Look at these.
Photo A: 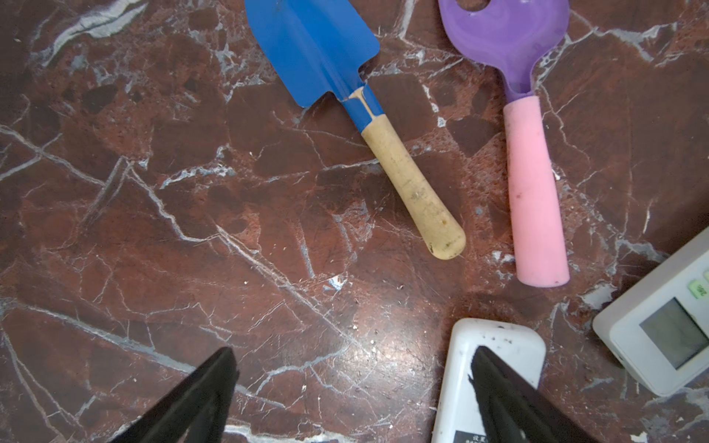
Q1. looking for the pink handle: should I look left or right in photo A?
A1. right

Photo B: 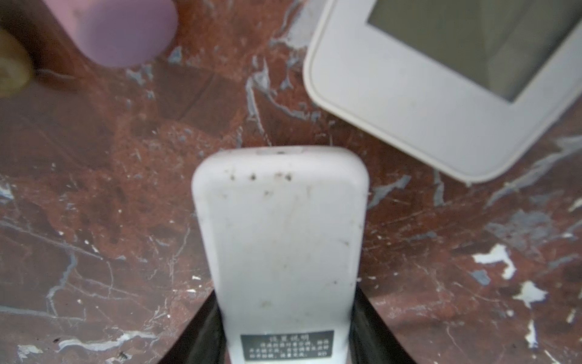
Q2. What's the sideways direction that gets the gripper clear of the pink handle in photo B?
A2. right

